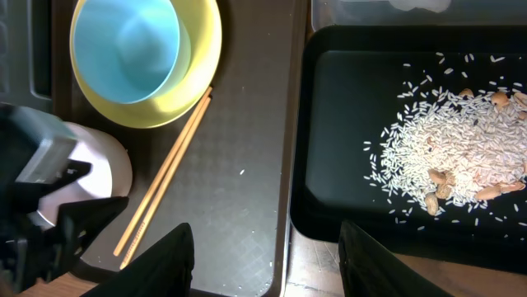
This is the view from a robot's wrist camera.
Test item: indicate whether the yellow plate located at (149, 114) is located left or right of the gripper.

left

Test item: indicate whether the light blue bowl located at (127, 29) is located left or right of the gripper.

left

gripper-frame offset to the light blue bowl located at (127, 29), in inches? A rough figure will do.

left by 6, then up by 3, then forward by 10

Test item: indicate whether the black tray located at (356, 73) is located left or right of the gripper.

right

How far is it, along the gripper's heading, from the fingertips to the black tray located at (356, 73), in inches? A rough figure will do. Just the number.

8

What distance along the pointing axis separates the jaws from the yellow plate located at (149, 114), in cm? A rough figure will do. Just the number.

22

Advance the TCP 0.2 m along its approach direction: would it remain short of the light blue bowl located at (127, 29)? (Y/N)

Y.

